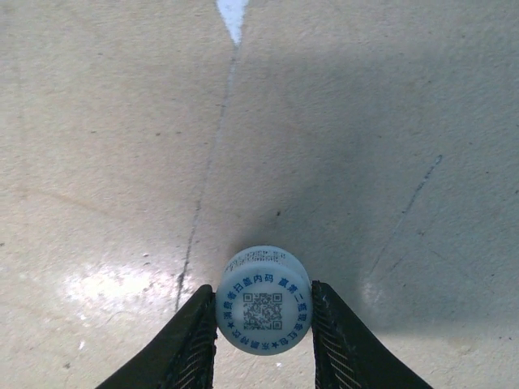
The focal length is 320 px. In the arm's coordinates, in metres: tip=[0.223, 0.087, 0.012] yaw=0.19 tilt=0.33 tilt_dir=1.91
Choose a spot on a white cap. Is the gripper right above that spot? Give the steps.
White cap: pixel (263, 302)
Where the gripper would land: (264, 300)
Gap right in the image ≈ 0.001 m
Gap up in the image ≈ 0.003 m
Image right, in the arm's axes = (cos(yaw), sin(yaw)) = (cos(0.19), sin(0.19)) = (0.982, 0.189)
Image up, in the arm's axes = (-sin(yaw), cos(yaw)) = (-0.189, 0.982)
Move = gap right × image right + gap up × image up = 0.001 × (0.982, 0.189) + 0.003 × (-0.189, 0.982) = (0.000, 0.003) m
New position = tip + move = (0.223, 0.087) + (0.000, 0.003) = (0.223, 0.090) m
Distance to move = √(0.000² + 0.003²) = 0.003 m
Lined up (within 0.02 m)? 0.003 < 0.02, so yes
